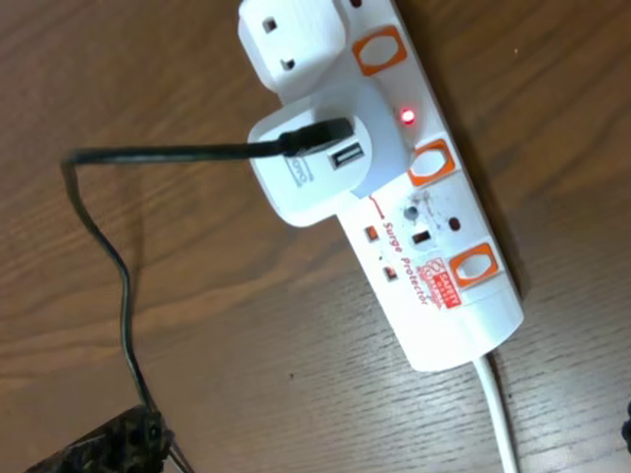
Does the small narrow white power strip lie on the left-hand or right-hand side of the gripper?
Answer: The answer is left.
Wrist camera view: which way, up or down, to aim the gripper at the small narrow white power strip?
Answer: Up, as the camera sees it.
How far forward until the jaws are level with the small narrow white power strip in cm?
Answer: It's 15.6 centimeters.
